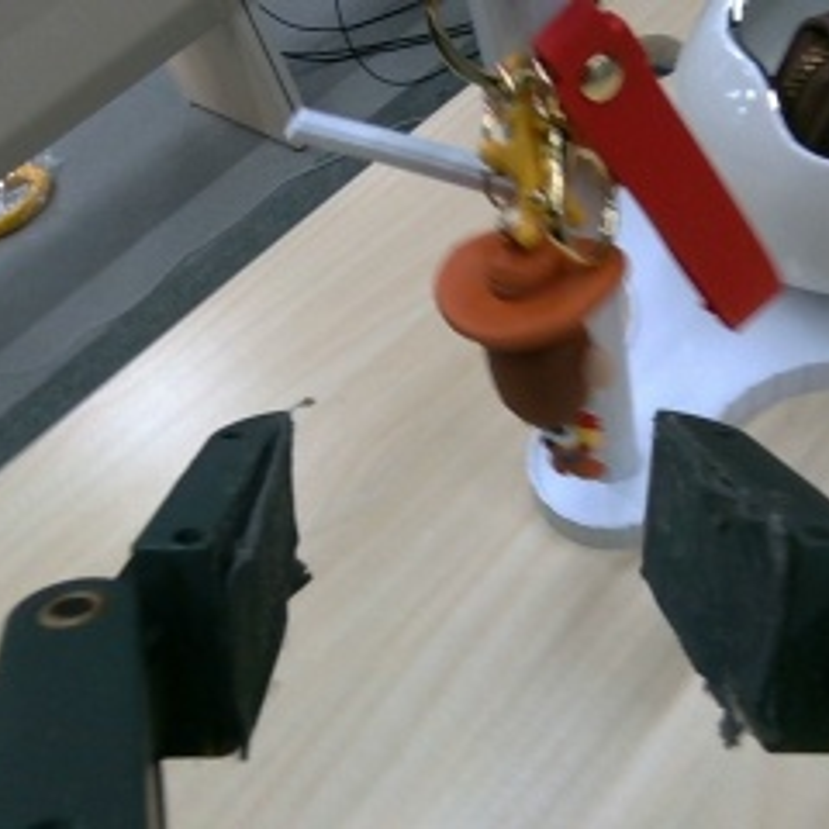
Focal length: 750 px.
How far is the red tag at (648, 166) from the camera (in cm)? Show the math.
True span ≈ 1.5 cm
Opposite edges: (623, 182), (694, 139)
Span in the image = sqrt((694 - 623)^2 + (182 - 139)^2) = 83 px
Distance from the camera = focal length * true span / span in the image = 750 * 1.5 / 83 = 13.6 cm
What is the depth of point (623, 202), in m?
0.327
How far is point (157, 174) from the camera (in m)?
2.092
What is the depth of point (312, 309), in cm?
37.6
